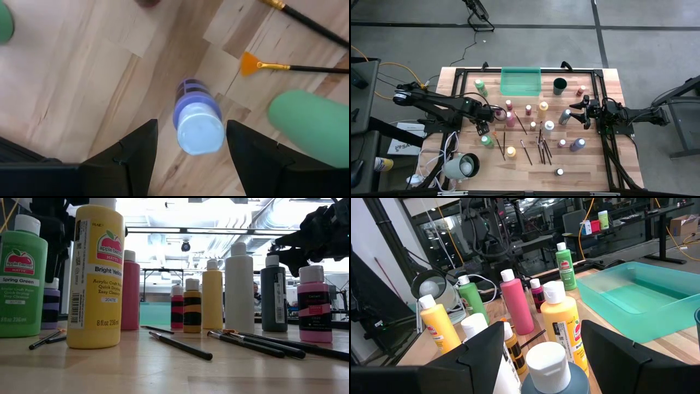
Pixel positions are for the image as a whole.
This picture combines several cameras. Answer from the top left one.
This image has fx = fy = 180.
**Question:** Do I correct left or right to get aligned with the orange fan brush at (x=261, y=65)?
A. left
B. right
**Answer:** B.

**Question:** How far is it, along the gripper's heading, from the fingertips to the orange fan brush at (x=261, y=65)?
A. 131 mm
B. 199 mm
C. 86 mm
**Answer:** C.

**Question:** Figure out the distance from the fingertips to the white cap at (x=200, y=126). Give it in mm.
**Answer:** 12 mm

